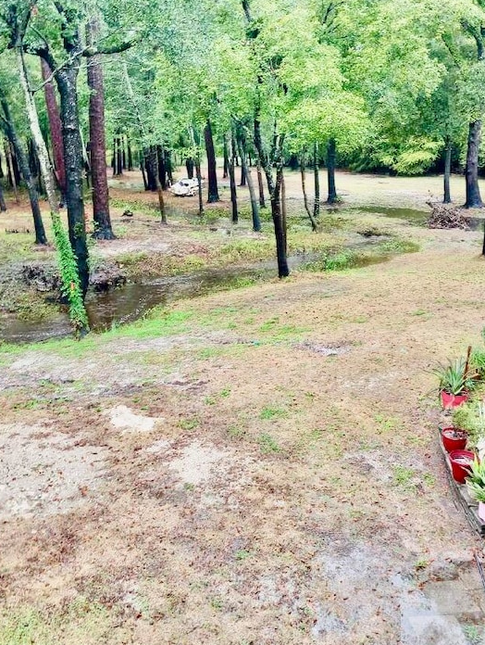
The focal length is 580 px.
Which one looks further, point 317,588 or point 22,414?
point 22,414

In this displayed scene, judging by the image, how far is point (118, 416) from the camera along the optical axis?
26.9ft

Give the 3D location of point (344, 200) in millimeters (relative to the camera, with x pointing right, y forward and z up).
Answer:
(5923, 33507, 7069)

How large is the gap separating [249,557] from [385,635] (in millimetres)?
1323

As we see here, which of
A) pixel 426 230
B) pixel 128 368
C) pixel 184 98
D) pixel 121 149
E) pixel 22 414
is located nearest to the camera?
pixel 22 414

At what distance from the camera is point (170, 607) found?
471 cm

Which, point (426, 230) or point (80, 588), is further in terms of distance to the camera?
point (426, 230)

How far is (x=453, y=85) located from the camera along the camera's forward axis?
2429cm

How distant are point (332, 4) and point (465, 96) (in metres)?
5.67

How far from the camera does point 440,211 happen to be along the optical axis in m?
25.4

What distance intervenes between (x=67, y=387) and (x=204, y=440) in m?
3.27

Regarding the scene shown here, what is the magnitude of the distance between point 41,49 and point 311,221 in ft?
45.4

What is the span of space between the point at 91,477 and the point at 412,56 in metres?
18.8

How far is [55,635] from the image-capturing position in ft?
14.7

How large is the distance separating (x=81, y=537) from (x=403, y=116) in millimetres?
22478

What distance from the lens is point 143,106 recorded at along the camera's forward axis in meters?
26.4

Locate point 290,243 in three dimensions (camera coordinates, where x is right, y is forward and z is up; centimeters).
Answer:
(180, 2182, 300)

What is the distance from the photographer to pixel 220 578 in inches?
197

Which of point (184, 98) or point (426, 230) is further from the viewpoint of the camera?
point (426, 230)

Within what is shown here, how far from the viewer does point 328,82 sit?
546 inches

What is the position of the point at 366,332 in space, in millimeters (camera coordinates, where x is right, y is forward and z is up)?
(2326, 10995, -178)

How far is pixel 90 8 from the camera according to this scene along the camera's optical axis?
37.0 ft

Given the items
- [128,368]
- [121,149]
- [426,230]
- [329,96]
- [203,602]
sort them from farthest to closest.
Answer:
[121,149] > [426,230] > [329,96] > [128,368] > [203,602]
